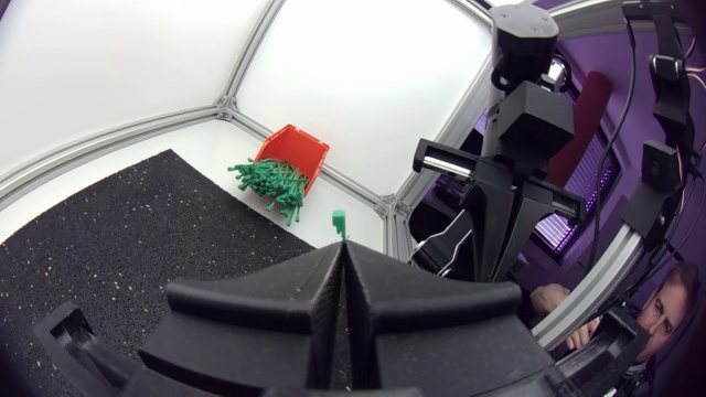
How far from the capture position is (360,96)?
767 mm

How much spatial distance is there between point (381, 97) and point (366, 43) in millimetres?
183

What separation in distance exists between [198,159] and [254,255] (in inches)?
12.03

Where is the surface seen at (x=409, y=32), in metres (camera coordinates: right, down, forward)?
(0.211, -0.464, 0.670)

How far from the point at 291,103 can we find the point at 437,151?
0.707 meters

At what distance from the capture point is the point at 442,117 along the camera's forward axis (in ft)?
2.463

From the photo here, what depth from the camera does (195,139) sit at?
60.6 centimetres

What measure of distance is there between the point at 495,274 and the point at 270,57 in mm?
856

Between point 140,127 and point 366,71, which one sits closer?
point 140,127

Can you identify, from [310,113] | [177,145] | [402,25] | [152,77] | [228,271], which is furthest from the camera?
[310,113]

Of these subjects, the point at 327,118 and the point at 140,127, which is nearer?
the point at 140,127

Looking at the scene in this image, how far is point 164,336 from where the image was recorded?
2.9 centimetres

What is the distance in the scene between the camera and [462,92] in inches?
27.97

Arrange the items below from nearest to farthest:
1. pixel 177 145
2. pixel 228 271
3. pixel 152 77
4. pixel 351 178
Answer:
pixel 228 271 < pixel 152 77 < pixel 177 145 < pixel 351 178

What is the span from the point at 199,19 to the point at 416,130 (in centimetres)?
72.4

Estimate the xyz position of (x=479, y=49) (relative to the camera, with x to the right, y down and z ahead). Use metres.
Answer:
(0.446, -0.428, 0.648)

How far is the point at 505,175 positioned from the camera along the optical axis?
15.2 cm

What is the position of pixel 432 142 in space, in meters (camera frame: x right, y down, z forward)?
(0.070, -0.029, 0.184)

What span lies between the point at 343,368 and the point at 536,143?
371mm

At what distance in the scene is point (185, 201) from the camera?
1.326 ft

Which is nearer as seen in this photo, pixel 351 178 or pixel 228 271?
pixel 228 271

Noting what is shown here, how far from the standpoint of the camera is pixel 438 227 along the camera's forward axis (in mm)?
1345

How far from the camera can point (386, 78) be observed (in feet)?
2.412
